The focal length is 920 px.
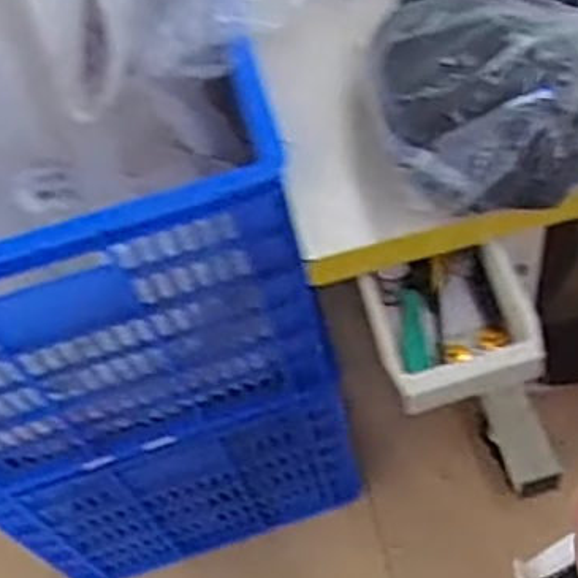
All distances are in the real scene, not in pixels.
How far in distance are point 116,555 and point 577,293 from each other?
0.78m

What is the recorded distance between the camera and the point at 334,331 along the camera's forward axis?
1.25m

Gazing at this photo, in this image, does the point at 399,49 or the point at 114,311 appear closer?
the point at 399,49

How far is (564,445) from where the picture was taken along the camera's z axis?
131.5 cm

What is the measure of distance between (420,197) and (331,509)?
2.567 ft

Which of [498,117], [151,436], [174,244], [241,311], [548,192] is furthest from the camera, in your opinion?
[151,436]

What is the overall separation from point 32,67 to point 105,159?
133 mm

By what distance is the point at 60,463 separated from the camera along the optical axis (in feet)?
3.50

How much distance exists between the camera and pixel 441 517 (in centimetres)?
136.8

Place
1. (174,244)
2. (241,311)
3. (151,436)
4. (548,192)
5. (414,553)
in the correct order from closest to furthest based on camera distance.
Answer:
(548,192)
(174,244)
(241,311)
(151,436)
(414,553)

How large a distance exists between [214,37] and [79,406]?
16.19 inches

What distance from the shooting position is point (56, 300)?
0.84m

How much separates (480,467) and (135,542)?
518 mm

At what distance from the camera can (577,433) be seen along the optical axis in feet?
4.31

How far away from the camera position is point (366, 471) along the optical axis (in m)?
1.37

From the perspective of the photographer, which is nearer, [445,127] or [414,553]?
[445,127]

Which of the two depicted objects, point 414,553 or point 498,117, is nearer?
point 498,117

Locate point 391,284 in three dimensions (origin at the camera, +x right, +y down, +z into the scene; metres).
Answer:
(0.092, -0.004, 0.815)

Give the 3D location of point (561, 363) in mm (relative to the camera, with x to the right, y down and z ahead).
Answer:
(397, 109, 1313)

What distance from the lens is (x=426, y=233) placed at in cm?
73.6

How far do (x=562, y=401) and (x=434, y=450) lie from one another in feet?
0.68

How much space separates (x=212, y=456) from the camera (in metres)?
1.16

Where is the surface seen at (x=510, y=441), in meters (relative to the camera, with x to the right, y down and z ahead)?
(0.341, 0.234, 1.393)
